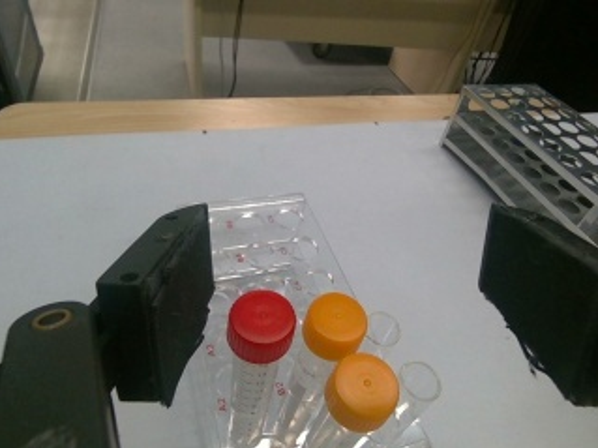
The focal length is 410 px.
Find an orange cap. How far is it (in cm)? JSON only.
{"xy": [362, 387], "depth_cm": 11.9}
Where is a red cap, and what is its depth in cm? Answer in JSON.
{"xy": [263, 319], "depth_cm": 12.3}
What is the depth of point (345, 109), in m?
0.529
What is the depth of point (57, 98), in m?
1.623
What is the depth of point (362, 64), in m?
2.316
